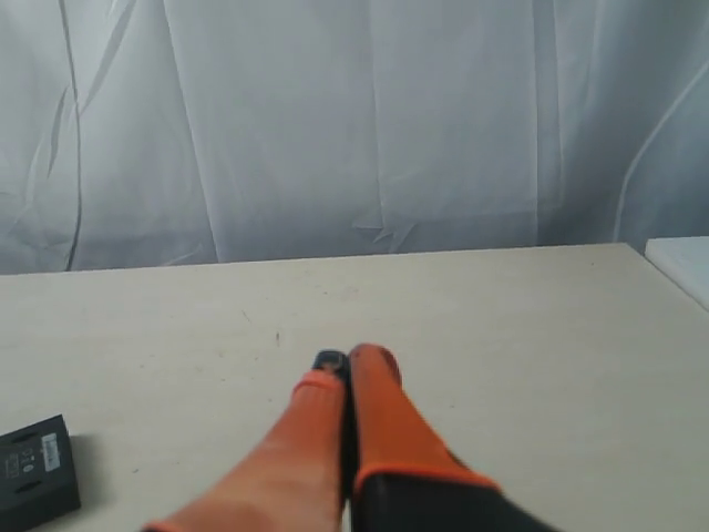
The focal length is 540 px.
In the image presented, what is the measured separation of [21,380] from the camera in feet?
1.723

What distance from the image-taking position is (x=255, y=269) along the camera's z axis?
71.4 centimetres

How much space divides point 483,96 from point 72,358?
569 mm

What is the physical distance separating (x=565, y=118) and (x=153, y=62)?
21.32 inches

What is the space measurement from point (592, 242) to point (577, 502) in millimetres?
503

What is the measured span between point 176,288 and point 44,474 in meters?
0.315

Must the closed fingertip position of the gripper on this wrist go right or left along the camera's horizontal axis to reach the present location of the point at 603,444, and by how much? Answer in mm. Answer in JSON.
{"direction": "right", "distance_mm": 189}

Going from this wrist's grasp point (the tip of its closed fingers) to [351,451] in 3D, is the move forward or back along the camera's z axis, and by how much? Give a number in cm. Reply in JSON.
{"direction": "back", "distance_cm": 2.2}

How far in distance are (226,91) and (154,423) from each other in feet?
1.436

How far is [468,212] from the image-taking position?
2.571 ft

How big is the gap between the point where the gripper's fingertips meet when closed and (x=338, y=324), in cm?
46.7

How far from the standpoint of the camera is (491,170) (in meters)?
0.755

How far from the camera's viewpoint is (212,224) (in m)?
0.805

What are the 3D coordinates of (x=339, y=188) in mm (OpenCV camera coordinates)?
(-18, -78, 774)

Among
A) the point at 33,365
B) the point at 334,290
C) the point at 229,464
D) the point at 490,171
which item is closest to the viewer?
the point at 229,464

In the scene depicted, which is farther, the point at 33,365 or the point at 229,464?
the point at 33,365

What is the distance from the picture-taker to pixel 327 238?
809 mm

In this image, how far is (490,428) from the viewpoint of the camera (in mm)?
435

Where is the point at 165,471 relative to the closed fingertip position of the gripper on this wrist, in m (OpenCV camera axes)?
(-0.140, 0.140, 0.294)

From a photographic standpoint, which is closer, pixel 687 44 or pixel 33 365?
pixel 33 365

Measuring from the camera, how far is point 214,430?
1.479ft

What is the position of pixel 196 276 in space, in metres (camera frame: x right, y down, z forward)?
(-0.200, 0.042, 0.704)

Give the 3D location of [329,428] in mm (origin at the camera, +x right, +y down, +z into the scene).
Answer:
(-3, 28, 83)

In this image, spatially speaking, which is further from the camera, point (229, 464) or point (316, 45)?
point (316, 45)

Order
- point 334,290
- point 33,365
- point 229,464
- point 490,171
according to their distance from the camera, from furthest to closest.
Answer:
point 490,171
point 334,290
point 33,365
point 229,464

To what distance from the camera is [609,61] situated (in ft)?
2.271

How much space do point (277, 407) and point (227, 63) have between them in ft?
1.480
